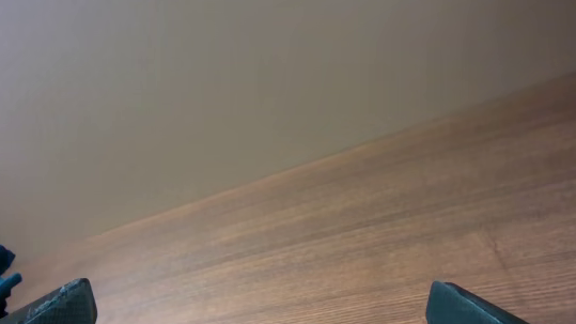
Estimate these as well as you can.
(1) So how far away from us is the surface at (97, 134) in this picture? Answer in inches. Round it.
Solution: Approximately 25 in.
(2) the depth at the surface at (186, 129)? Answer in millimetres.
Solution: Approximately 628 mm.
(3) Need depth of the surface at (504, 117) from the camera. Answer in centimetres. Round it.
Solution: Approximately 51 cm.
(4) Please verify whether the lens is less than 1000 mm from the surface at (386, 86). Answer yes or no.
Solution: Yes.
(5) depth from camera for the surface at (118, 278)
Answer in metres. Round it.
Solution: Approximately 0.55 m.
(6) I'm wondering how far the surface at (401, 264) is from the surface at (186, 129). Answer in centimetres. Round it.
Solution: Approximately 44 cm.
